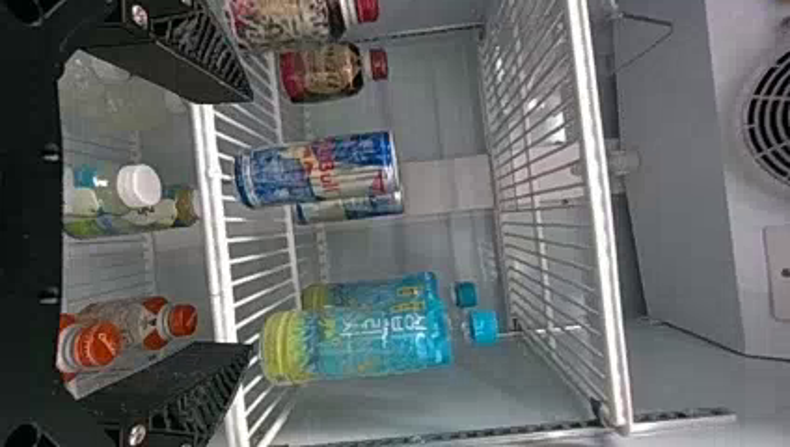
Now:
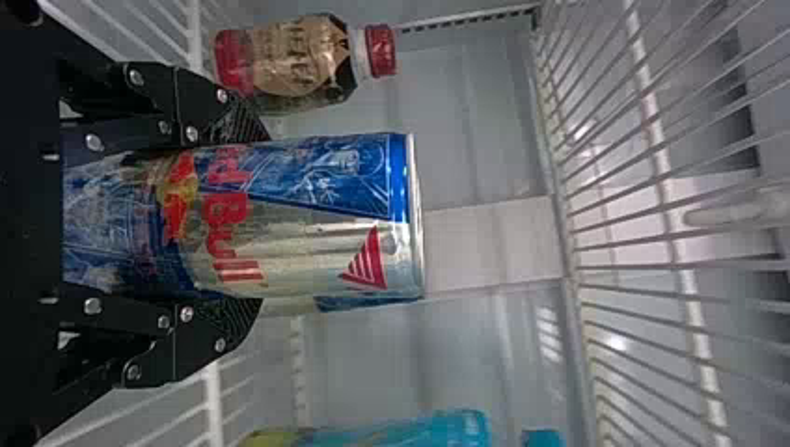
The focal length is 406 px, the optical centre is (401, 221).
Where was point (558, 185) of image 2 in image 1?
[491, 148]
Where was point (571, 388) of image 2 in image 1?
[495, 276]
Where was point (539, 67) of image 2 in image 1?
[483, 65]
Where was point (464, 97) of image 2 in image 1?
[434, 83]
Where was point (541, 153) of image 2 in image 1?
[483, 125]
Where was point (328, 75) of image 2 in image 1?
[348, 82]
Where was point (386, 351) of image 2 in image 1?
[379, 254]
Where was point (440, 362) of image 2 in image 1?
[414, 260]
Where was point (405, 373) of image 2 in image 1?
[391, 268]
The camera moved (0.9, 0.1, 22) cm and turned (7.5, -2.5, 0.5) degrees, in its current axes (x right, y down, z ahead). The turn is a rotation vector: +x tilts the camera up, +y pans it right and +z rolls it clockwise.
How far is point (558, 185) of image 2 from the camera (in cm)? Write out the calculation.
In image 1: (491, 148)
Lens distortion: small
Corrected for the turn = (491, 148) rotated by (-7.5, 2.5, -0.5) degrees = (508, 201)
Disparity in x = 508 - 558 = -50 px
Pixels from centre = 508 - 401 = 107 px
Depth = (focal length × move right - pixels from centre × move ahead) / disparity = (406 × 0.9 - 107 × 22) / (-50) = (365.4 - 2354) / (-50) = -1988.6 / (-50) = 39.8 cm
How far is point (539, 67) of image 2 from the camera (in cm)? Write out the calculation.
In image 1: (483, 65)
Lens distortion: small
Corrected for the turn = (483, 65) rotated by (-7.5, 2.5, -0.5) degrees = (497, 121)
Disparity in y = 121 - 67 = 54 px
Pixels from centre = 121 - 221 = -100 px
Depth = (focal length × move down - pixels from centre × move ahead) / disparity = (406 × 0.1 - (-100) × 22) / 54 = (40.6 - (-2200)) / 54 = 2240.6 / 54 = 41.5 cm
